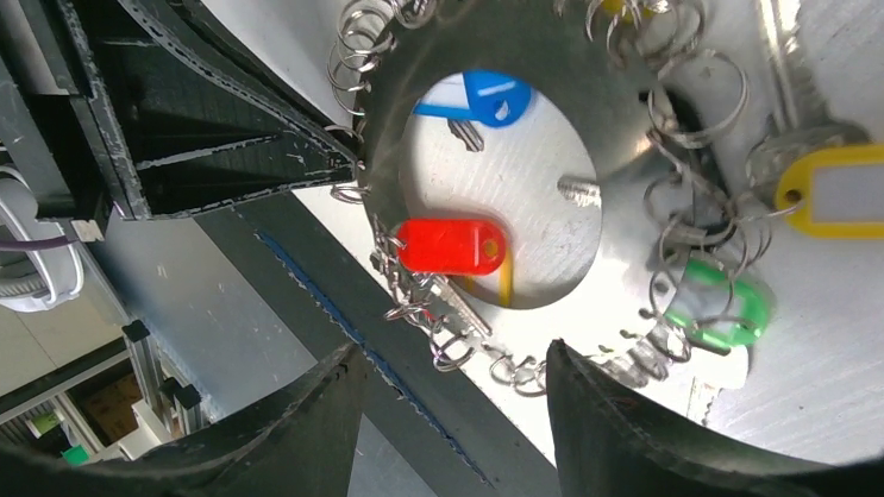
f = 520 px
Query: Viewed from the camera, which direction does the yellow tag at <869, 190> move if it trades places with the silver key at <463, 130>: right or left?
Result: left
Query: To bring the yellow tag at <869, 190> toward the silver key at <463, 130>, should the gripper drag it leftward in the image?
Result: yes
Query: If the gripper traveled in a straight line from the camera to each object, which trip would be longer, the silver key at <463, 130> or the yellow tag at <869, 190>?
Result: the silver key
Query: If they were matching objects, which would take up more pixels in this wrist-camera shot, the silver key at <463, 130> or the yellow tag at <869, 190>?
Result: the yellow tag
